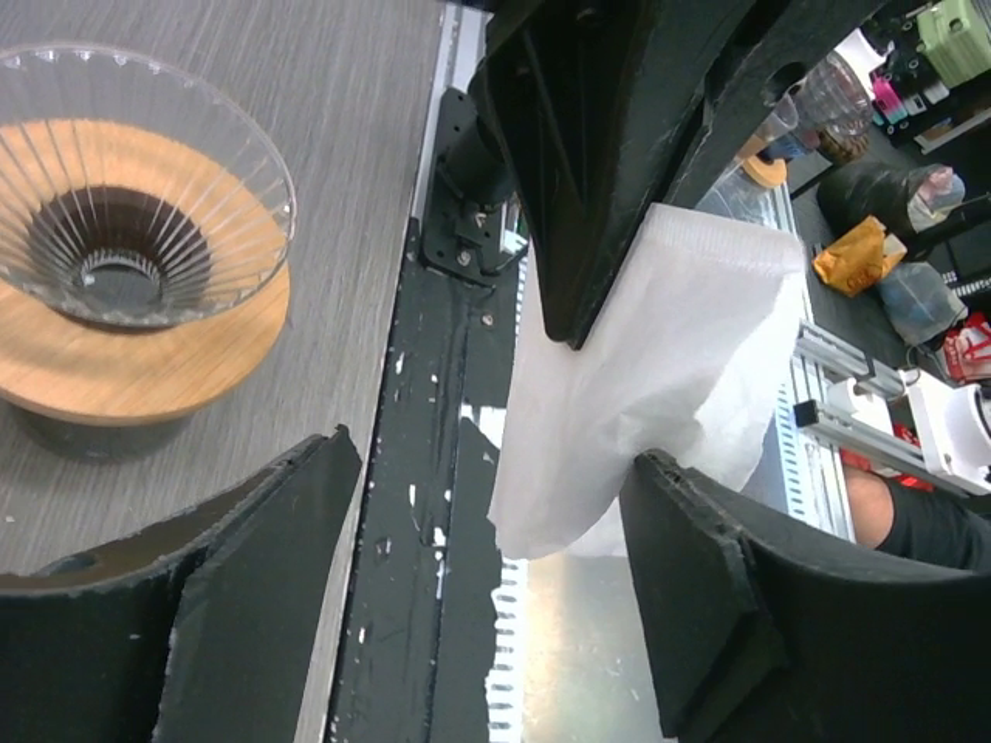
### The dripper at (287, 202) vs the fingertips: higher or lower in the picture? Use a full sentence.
In the picture, the dripper at (287, 202) appears higher than the fingertips.

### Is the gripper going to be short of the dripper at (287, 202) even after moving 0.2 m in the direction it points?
no

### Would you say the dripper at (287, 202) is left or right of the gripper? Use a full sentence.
To grasp the dripper at (287, 202), the jaws have to slide left.

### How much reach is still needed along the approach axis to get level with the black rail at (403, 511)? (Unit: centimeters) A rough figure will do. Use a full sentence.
The approach-axis offset between the TCP and the black rail at (403, 511) is 11 cm.

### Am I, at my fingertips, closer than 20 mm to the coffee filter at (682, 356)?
no

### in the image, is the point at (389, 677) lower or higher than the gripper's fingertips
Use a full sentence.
The point at (389, 677) is lower in the image.

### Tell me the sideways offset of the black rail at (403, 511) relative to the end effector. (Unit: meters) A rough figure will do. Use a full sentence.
Seen from the wrist camera, the black rail at (403, 511) is offset from the fingertips by 0.06 m to the left.

